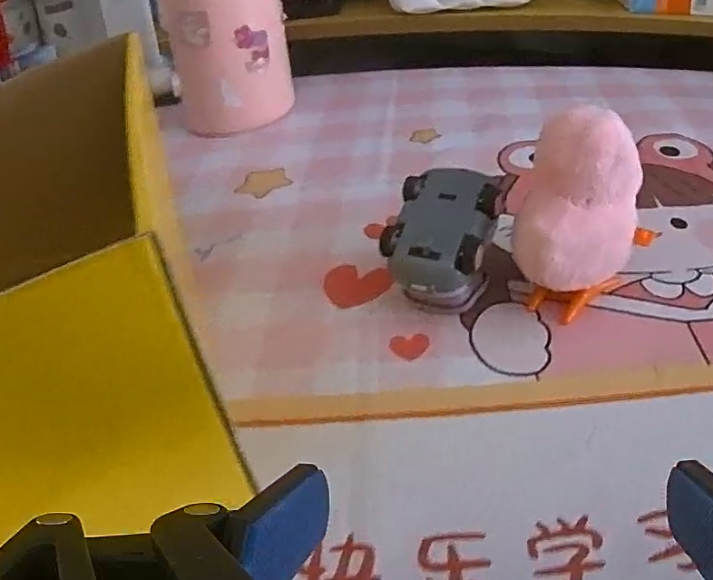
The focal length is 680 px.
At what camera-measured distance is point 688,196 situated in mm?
350

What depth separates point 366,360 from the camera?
0.283 m

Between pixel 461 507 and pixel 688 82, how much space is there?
42.5 cm

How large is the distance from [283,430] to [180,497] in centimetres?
6.0

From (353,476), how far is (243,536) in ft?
0.452

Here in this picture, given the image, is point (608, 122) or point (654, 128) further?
point (654, 128)

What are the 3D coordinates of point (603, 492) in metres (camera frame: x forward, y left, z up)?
(0.214, -0.083, -0.070)

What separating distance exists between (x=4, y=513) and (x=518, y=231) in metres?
0.217

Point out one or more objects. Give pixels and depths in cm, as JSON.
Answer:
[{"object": "overturned car", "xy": [438, 238], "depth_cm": 28.0}]

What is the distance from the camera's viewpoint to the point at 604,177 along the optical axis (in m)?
0.248

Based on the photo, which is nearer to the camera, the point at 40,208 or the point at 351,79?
the point at 40,208

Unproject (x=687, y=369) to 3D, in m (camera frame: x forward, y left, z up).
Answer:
(0.251, -0.134, -0.033)

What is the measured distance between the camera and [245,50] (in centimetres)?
44.4

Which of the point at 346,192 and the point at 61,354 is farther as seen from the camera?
the point at 346,192

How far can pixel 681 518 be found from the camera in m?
0.116

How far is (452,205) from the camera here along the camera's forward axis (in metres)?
0.287

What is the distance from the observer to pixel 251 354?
29.6cm

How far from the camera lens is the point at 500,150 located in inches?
16.29
